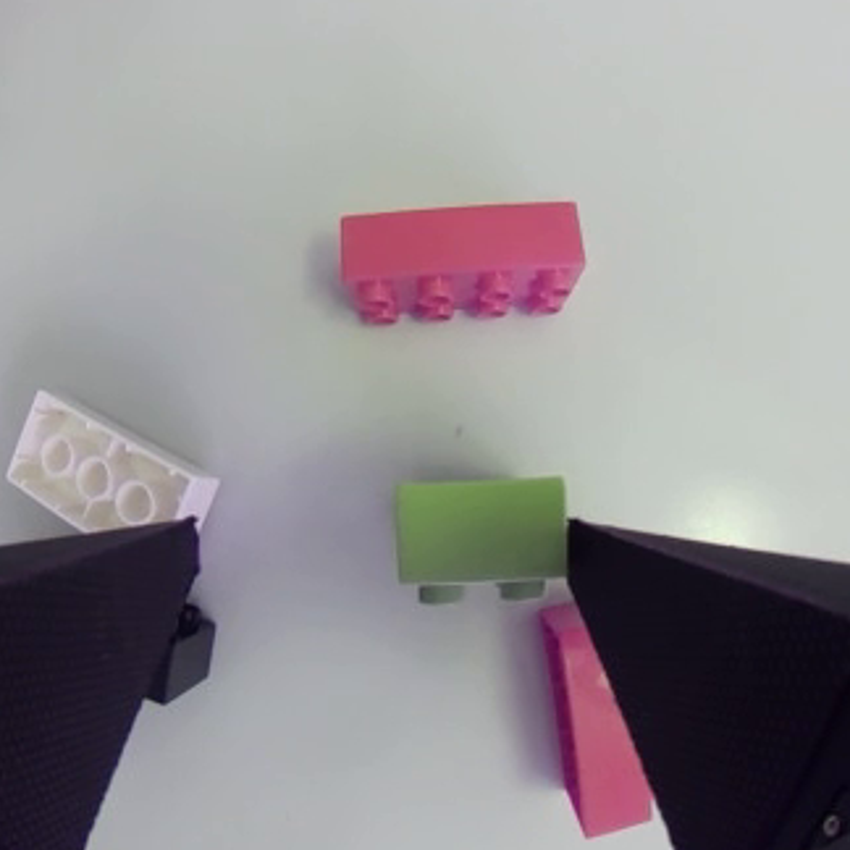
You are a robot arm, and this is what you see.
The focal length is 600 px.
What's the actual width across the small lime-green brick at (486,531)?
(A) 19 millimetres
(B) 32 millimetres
A

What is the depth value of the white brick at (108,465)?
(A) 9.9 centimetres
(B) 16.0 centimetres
B

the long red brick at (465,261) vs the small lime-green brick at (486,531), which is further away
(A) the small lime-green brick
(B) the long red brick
B

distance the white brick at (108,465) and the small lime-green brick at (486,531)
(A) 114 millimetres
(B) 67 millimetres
A

